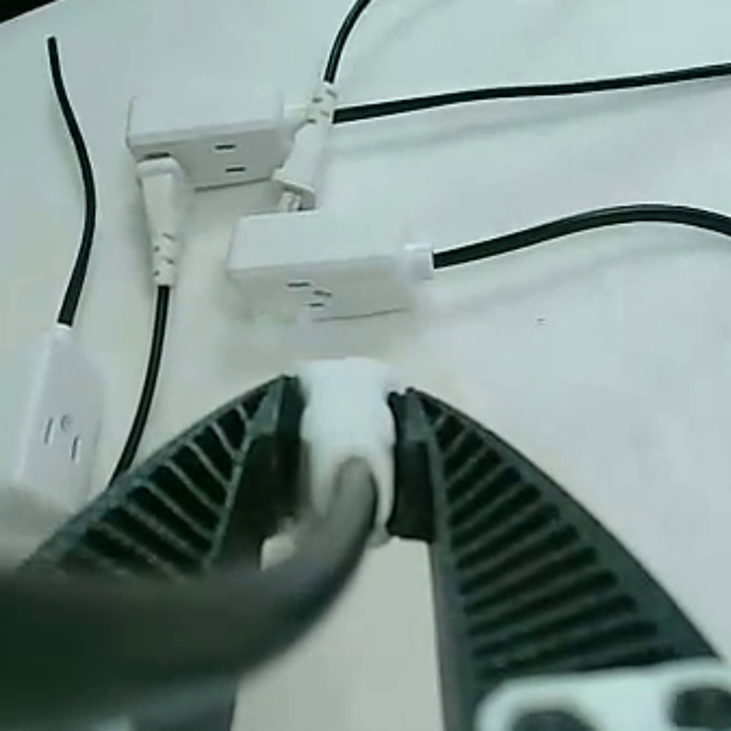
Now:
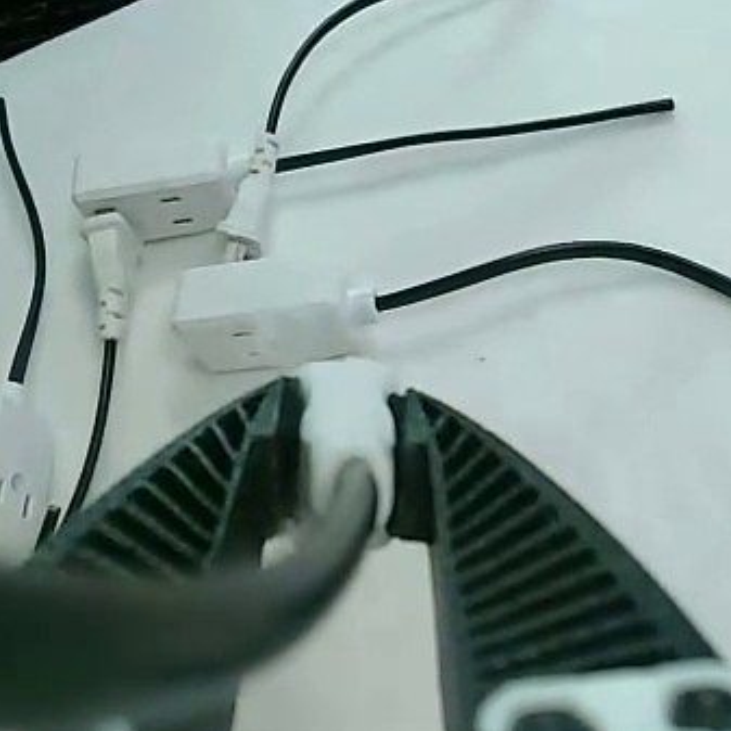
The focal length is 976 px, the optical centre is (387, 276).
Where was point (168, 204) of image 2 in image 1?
[222, 152]
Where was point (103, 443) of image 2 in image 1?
[156, 386]
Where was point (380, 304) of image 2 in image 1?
[438, 261]
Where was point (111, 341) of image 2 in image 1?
[164, 287]
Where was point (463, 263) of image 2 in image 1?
[523, 223]
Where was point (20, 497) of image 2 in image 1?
[69, 439]
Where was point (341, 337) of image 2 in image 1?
[399, 291]
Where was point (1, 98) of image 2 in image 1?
[52, 38]
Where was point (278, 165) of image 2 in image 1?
[336, 116]
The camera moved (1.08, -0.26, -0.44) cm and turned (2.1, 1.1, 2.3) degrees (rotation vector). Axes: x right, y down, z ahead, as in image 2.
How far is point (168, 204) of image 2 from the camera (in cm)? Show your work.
In image 1: (222, 152)
Lens distortion: small
Corrected for the turn = (222, 152) rotated by (-2.1, -1.1, -2.3) degrees = (199, 195)
Shift in x = 199 - 168 = 31 px
Pixels from centre = 199 - 387 = -188 px
Depth = (focal length * move right - pixels from centre * move ahead) / shift = (976 * 1.08 - (-188) * (-0.44)) / 31 = (1054.08 - 82.72) / 31 = 971.36 / 31 = 31.3 cm
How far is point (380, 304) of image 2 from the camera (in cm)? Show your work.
In image 1: (438, 261)
Lens distortion: small
Corrected for the turn = (438, 261) rotated by (-2.1, -1.1, -2.3) degrees = (419, 295)
Shift in x = 419 - 380 = 39 px
Pixels from centre = 419 - 387 = 32 px
Depth = (focal length * move right - pixels from centre * move ahead) / shift = (976 * 1.08 - 32 * (-0.44)) / 39 = (1054.08 - (-14.08)) / 39 = 1068.16 / 39 = 27.4 cm
